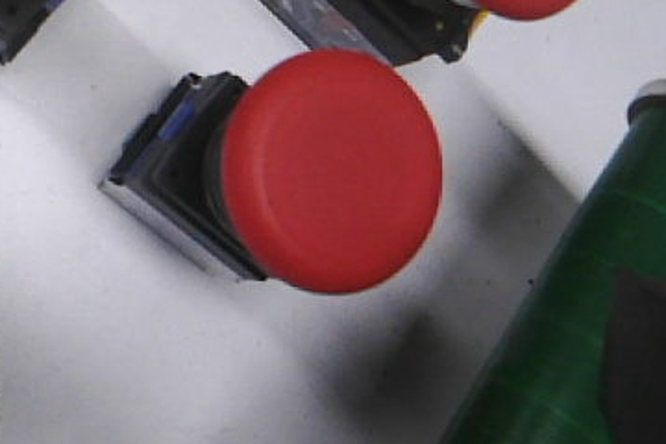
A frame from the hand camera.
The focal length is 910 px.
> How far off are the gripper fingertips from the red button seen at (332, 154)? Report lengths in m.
I'd put it at 0.040 m.
